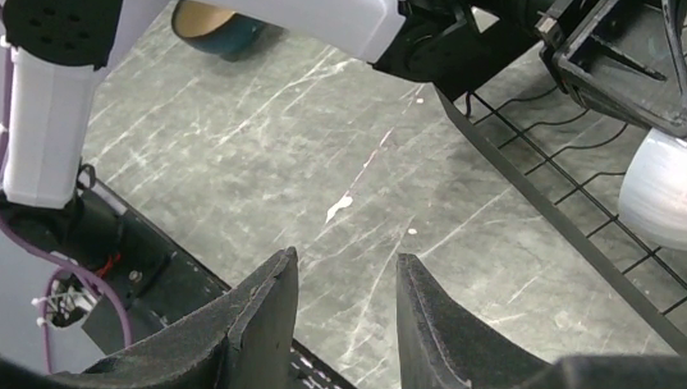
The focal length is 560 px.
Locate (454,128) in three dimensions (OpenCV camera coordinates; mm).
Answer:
(105, -62, 517)

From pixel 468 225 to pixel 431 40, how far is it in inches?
6.24

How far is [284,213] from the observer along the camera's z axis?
560mm

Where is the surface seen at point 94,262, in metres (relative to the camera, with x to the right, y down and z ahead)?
(-0.266, 0.073, 0.602)

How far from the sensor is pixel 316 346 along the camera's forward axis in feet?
1.561

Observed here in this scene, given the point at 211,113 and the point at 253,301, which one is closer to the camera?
the point at 253,301

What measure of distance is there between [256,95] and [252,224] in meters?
0.177

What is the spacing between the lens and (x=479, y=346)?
0.268ft

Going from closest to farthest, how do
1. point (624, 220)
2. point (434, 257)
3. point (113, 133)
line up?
point (624, 220) → point (434, 257) → point (113, 133)

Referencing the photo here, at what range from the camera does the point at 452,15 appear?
0.390 metres

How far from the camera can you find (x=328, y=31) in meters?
0.379

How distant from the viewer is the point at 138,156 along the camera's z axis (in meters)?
0.715

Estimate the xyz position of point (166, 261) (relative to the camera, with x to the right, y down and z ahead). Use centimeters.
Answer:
(-18.8, 7.1, 59.9)

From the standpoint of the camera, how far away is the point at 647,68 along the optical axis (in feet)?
0.985

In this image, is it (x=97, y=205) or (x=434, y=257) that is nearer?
(x=434, y=257)

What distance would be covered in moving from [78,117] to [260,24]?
0.314m

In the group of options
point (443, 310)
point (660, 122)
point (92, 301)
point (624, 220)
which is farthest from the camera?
point (92, 301)

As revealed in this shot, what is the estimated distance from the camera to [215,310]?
0.101 m

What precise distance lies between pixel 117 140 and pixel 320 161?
0.336 metres

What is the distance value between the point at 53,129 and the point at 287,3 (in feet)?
0.734

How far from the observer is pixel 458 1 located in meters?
0.382

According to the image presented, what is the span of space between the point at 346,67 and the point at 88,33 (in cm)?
31.7

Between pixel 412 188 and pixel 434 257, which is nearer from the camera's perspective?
pixel 434 257
